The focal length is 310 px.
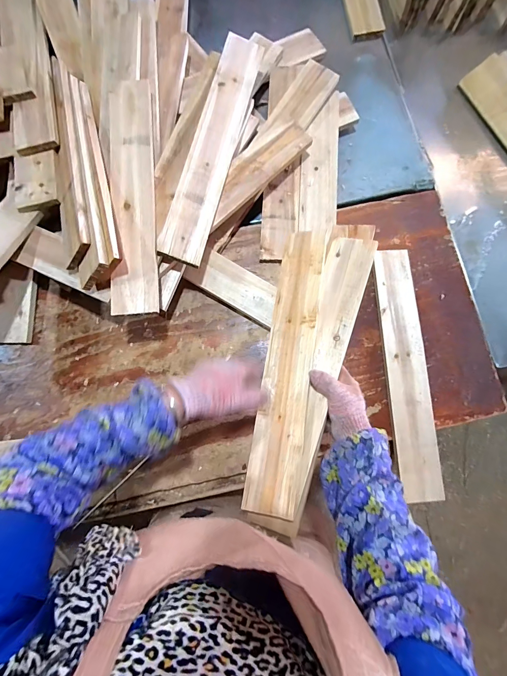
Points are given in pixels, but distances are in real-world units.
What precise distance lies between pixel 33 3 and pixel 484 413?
1253 mm

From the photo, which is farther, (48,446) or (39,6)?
(39,6)

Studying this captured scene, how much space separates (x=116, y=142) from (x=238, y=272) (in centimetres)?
32.9

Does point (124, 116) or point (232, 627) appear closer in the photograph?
point (232, 627)

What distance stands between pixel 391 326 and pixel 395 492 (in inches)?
12.65

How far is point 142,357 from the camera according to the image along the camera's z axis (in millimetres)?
633

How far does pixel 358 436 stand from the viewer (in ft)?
1.445

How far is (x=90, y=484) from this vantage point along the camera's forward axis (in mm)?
368

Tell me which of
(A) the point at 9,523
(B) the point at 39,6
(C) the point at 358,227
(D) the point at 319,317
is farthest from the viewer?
(B) the point at 39,6

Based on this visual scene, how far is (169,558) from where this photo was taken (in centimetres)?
26.8

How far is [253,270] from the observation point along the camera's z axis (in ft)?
2.173

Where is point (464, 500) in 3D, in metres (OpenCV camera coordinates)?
(0.826, 0.635, 1.217)

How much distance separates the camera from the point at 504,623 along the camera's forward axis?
3.780 feet

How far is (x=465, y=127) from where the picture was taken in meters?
0.727

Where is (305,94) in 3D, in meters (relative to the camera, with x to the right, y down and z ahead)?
(0.109, -0.512, 0.652)

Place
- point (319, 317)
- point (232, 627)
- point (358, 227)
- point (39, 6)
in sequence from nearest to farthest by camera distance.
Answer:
point (232, 627) → point (319, 317) → point (358, 227) → point (39, 6)

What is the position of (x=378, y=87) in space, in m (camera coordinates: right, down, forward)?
(0.296, -0.592, 0.734)

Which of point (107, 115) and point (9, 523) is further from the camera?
point (107, 115)

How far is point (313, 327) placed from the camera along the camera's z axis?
0.521 m

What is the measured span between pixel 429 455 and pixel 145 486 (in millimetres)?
543

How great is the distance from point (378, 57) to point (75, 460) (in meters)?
1.032

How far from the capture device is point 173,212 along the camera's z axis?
562mm

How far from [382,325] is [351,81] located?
1.910ft
